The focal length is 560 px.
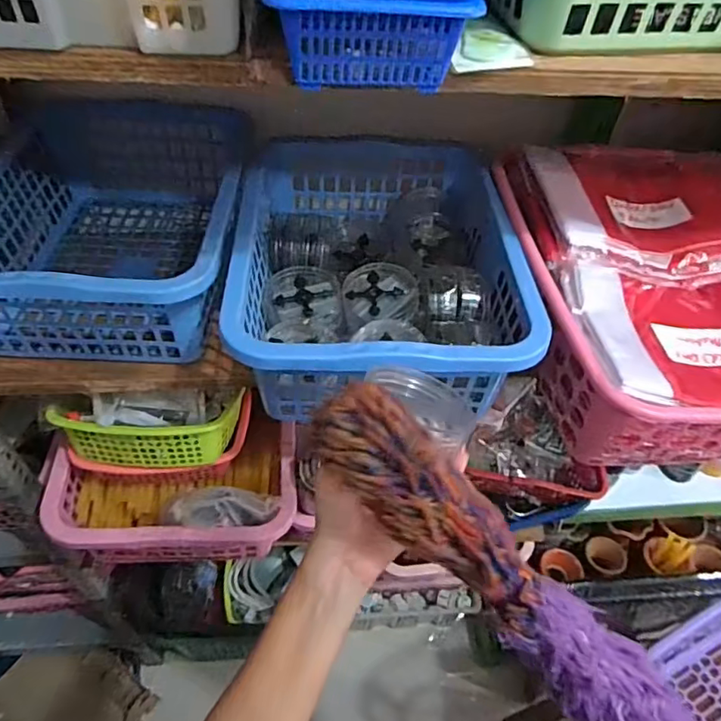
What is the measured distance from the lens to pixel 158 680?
1362 millimetres

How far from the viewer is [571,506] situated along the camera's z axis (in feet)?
3.25

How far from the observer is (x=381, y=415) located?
347mm

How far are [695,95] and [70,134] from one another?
2.563 ft

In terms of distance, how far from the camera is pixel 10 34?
384 mm

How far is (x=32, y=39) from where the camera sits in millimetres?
386

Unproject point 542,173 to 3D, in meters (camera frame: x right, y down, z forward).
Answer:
(0.214, -0.218, 0.676)

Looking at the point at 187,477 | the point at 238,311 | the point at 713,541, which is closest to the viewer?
the point at 238,311

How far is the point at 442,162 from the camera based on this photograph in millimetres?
821

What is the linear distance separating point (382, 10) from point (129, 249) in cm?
58.5

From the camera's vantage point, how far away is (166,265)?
2.614 ft

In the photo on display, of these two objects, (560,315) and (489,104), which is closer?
(560,315)

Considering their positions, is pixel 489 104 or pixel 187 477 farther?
pixel 489 104

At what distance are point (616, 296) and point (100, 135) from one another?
29.20 inches

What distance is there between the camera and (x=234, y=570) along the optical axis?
1.14 metres

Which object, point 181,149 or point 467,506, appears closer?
point 467,506

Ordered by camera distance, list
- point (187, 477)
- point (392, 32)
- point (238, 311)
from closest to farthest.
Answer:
point (392, 32) → point (238, 311) → point (187, 477)

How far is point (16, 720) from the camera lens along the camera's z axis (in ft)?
4.21

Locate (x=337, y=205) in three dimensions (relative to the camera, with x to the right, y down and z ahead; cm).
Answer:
(-3.4, -22.0, 82.1)

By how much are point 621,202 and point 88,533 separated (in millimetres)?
769

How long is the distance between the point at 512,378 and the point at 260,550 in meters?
0.47

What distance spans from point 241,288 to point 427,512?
0.32 metres

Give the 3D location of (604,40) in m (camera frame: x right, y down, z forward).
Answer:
(0.183, -0.239, 0.437)
